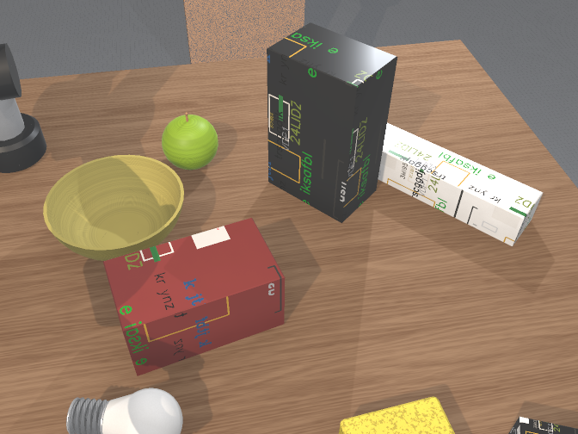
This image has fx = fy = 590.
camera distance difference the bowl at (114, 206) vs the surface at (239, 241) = 4.3 inches
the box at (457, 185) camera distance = 22.7 inches
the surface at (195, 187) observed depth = 24.7 inches
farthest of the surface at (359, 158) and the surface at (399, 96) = The surface at (399, 96)
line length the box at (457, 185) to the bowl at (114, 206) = 13.4 inches
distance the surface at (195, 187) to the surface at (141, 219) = 2.8 inches
